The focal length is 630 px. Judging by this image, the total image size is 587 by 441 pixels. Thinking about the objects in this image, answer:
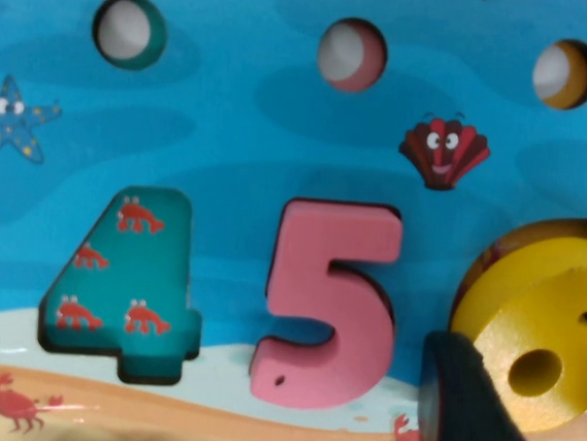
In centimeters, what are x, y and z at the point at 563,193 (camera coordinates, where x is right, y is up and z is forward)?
(5.3, 0.5, 12.4)

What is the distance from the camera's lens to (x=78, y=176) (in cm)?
11.7

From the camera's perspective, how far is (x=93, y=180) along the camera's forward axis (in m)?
0.117

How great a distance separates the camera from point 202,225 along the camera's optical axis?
0.393 ft

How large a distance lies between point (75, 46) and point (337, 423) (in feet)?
0.290

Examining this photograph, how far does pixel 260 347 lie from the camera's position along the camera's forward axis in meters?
0.123

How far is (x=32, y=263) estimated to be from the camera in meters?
0.120

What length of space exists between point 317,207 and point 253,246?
15 millimetres

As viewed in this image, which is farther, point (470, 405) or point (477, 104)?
point (477, 104)

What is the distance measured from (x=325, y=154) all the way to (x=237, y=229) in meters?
0.022

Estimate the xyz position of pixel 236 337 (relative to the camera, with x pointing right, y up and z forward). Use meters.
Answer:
(-0.011, -0.023, 0.125)

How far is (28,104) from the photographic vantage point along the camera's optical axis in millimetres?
114

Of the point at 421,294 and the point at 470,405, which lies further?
the point at 421,294

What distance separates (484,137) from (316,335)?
5.0 cm

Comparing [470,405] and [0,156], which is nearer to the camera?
[470,405]

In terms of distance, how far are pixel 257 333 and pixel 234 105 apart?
0.146 feet

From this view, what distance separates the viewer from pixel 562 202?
124mm

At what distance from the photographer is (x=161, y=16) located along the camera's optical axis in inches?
4.43

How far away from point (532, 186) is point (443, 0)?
0.130 feet

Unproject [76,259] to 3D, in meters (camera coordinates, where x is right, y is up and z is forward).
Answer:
(-0.041, -0.007, 0.120)

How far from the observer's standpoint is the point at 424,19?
11.6 centimetres
